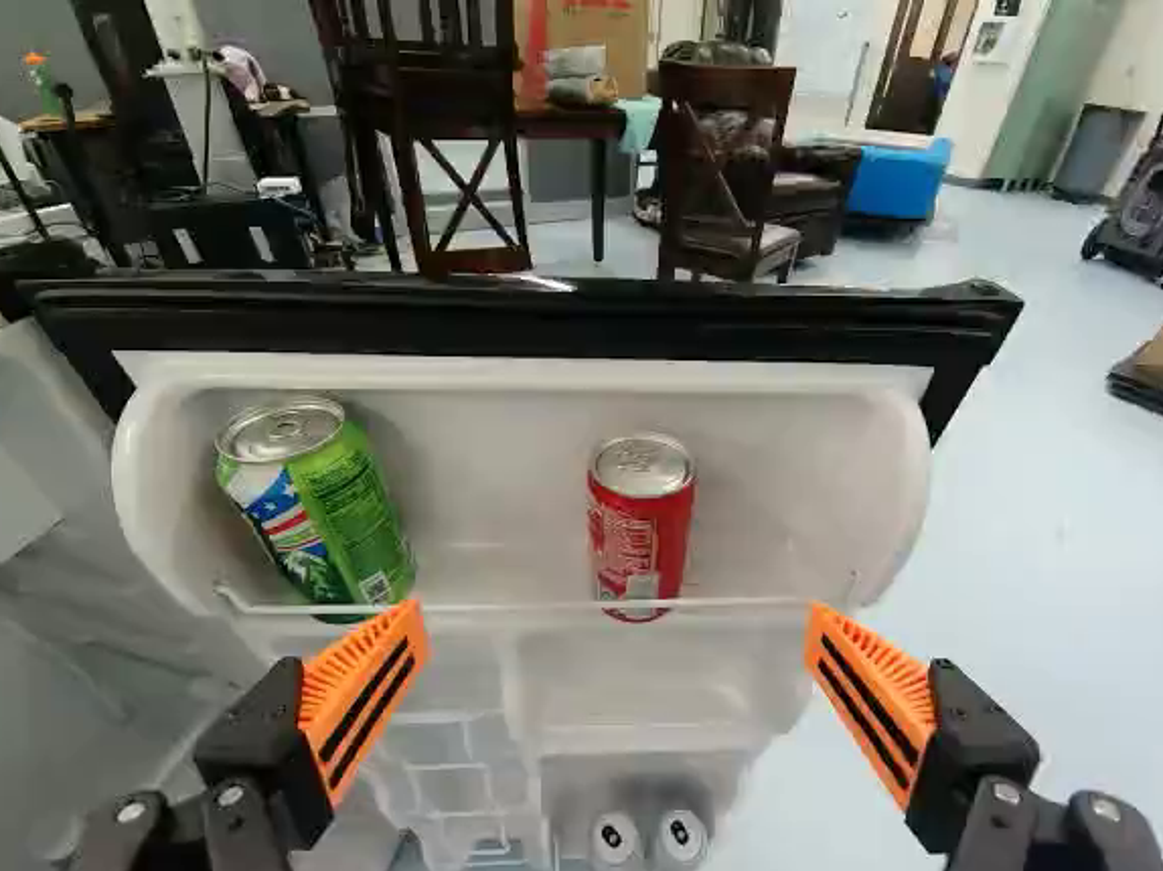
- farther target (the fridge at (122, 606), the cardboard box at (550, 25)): The cardboard box.
